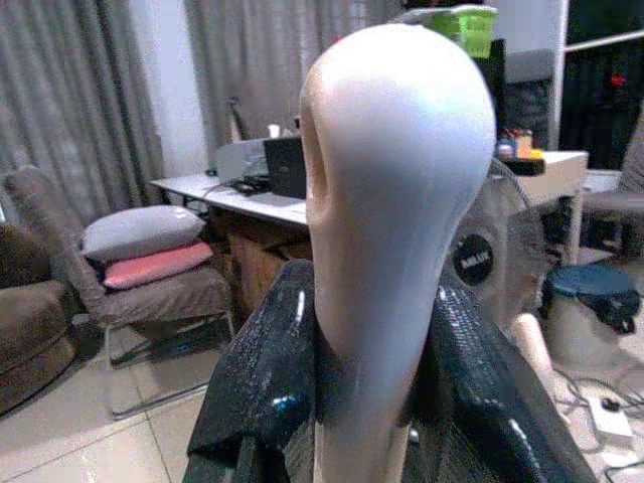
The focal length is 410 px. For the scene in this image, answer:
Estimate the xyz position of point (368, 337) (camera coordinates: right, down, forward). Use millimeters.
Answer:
(7, 15, 63)

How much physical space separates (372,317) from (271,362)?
1.6cm

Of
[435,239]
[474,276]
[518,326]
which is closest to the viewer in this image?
[435,239]

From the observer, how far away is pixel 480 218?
2.848 feet

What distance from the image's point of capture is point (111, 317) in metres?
1.265

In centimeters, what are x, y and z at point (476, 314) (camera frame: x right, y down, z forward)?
(2.5, 1.3, 6.8)

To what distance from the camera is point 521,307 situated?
903mm

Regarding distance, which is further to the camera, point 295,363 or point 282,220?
point 282,220

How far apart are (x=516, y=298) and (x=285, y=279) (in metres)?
0.941

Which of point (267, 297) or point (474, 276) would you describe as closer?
point (267, 297)

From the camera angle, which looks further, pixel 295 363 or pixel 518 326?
pixel 518 326

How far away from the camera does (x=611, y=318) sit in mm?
1274

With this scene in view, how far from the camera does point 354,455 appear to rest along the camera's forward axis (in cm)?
8.0

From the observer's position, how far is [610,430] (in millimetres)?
1110

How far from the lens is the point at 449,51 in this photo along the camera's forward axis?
63 mm

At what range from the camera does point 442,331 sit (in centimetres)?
6.6

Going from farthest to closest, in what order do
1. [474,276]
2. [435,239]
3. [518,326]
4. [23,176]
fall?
[23,176] > [474,276] > [518,326] > [435,239]

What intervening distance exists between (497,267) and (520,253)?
87mm

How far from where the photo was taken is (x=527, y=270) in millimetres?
895

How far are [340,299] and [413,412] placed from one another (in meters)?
0.029

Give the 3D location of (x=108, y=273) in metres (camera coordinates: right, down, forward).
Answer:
(-0.709, 0.110, 1.330)

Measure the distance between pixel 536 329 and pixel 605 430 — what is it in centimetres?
95.0

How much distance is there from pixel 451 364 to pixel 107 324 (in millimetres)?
1417
